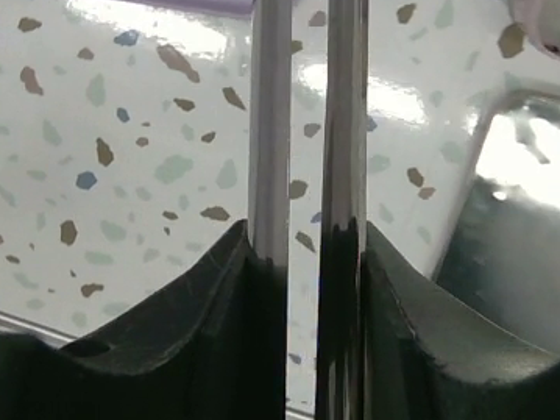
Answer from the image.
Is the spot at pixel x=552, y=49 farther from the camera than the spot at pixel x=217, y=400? Yes.
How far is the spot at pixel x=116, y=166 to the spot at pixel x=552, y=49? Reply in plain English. The 3D distance between the spot at pixel x=116, y=166 and the spot at pixel x=552, y=49 comes to 27.2 centimeters.
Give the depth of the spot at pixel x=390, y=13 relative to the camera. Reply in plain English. In this image, the depth of the spot at pixel x=390, y=13 is roughly 33.1 centimeters.
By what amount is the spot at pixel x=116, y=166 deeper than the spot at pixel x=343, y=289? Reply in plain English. The range offset of the spot at pixel x=116, y=166 beyond the spot at pixel x=343, y=289 is 29.6 centimeters.
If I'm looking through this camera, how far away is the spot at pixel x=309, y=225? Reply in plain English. From the lens, the spot at pixel x=309, y=225 is about 40.2 centimeters away.
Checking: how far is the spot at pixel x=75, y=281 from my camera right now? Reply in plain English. The estimated depth of the spot at pixel x=75, y=281 from the camera is 45.6 centimeters.
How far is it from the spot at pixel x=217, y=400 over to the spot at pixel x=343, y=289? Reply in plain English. The spot at pixel x=217, y=400 and the spot at pixel x=343, y=289 sit about 3.4 centimeters from each other.
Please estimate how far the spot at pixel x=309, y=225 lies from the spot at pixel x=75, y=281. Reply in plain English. distance from the spot at pixel x=309, y=225 to the spot at pixel x=75, y=281 is roughly 18.0 centimeters
